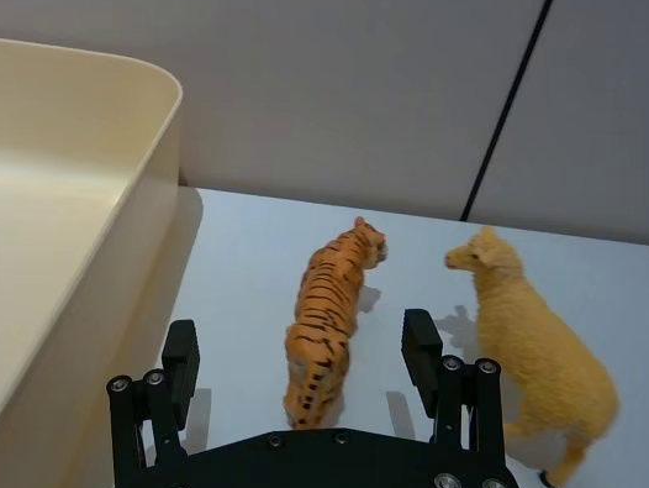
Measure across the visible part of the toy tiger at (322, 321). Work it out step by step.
True size ≈ 2.5 cm
Endpoints: (295, 313), (354, 331)
Apparent size = √((354 - 295)² + (331 - 313)²) = 62 px
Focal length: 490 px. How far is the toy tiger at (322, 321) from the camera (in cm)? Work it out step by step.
Depth = focal length · true size / apparent size = 490 · 2.5 / 62 = 19.8 cm
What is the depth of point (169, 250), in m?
0.282
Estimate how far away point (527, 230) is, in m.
0.349
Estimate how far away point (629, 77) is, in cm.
29.1
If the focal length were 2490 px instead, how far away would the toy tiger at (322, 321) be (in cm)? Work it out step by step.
Depth = focal length · true size / apparent size = 2490 · 2.5 / 62 = 100.4 cm
